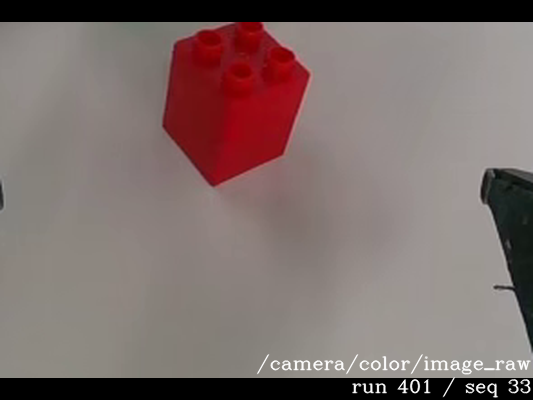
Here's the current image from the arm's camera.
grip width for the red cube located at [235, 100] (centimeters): 5.0
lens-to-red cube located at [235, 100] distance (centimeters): 20.8
